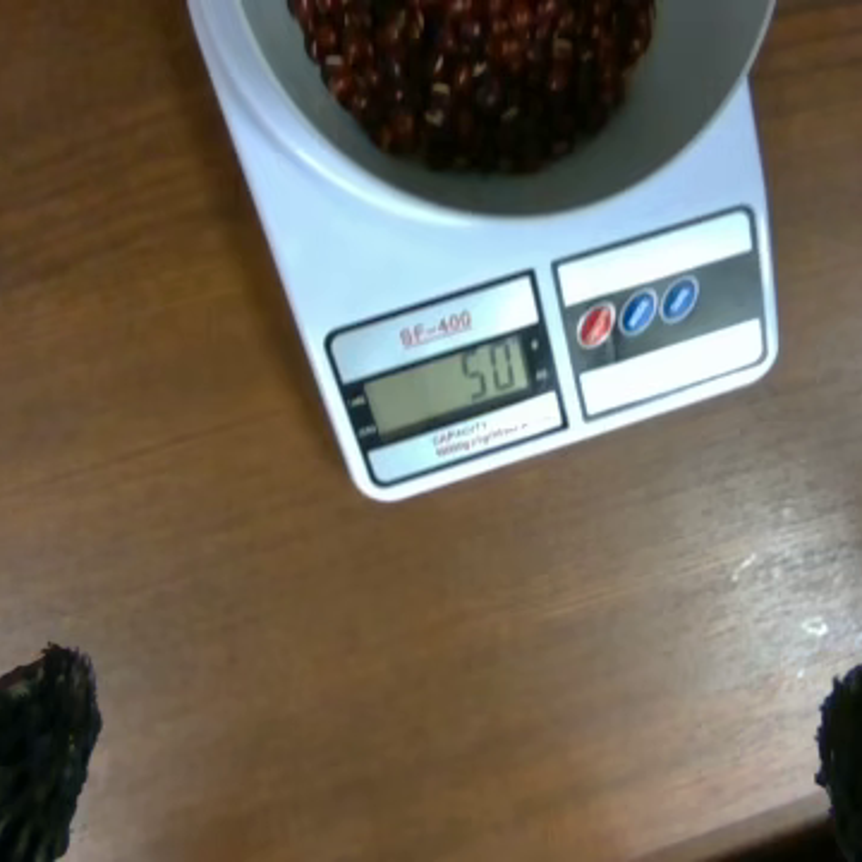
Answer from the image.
Q: Give the horizontal offset in the image from the fingertips to the scale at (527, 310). Measure in millimeters.
A: right: 17
Q: How far forward, along the gripper's axis, is the display at (480, 374) from the tips of the jaws, in millimeters?
A: 162
Q: camera to the scale distance pls
Measure in millimeters.
A: 245
Q: Is the display at (480, 374) within 40 mm of the gripper's line of approach?
A: yes
